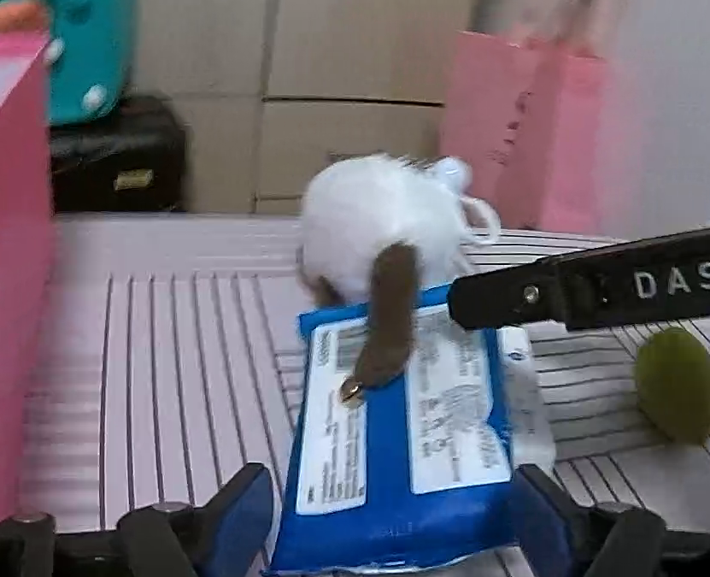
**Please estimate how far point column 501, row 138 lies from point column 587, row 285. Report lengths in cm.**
About 70.6 cm.

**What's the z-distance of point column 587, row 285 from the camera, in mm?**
About 145 mm.

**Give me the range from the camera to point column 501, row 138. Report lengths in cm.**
About 80.9 cm.

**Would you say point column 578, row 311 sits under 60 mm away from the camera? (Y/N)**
N.

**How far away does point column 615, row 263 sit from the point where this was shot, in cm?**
About 13.8 cm.

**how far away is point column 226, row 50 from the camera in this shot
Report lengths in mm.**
About 954 mm.

